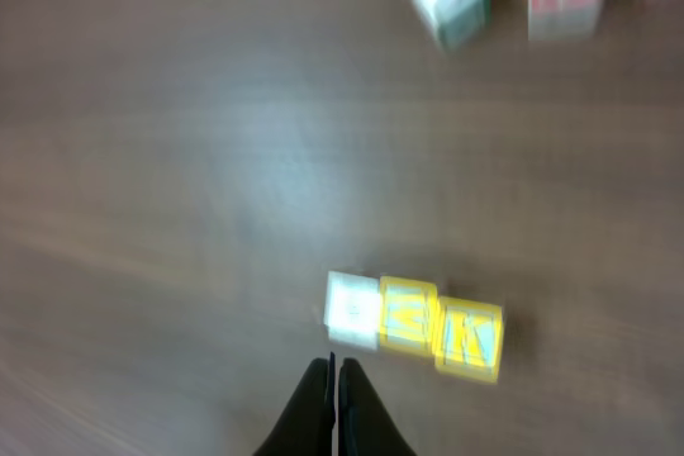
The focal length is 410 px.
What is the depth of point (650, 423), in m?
0.188
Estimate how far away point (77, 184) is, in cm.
35.8
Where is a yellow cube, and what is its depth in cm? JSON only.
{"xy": [468, 346], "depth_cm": 19.3}
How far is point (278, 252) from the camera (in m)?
0.272
